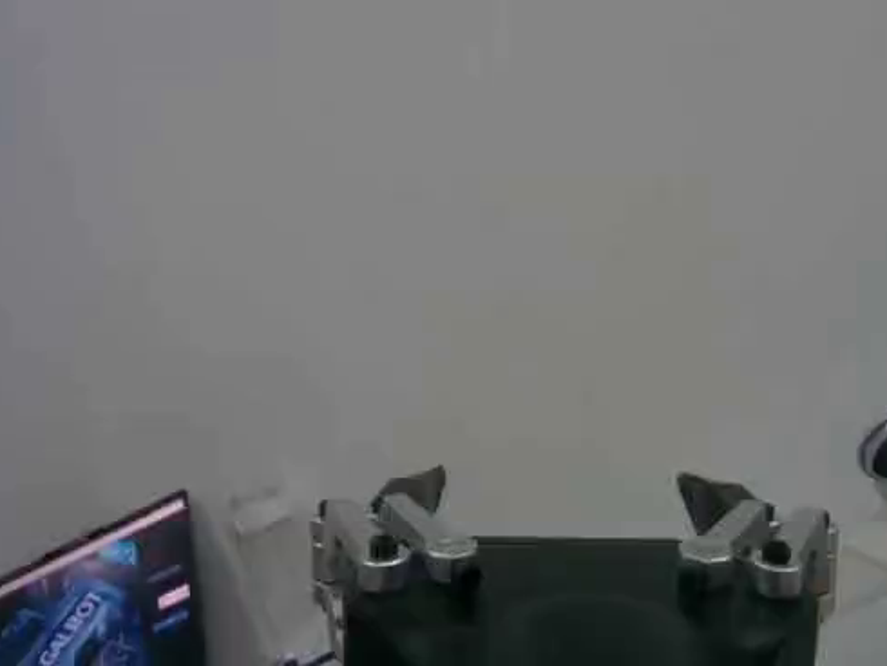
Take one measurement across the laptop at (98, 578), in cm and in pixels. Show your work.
Physical size ≈ 25.4 cm
Edges: (0, 578), (196, 578)
Apparent size = 196 - 0 = 196 px
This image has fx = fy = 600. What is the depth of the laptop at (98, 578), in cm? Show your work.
Depth = focal length * physical size / apparent size = 600 * 25.4 / 196 = 77.8 cm
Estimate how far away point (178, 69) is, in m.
0.702
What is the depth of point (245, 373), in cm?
73.2
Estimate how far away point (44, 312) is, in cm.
75.2
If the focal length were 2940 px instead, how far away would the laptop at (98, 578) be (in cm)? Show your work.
Depth = focal length * physical size / apparent size = 2940 * 25.4 / 196 = 381.0 cm
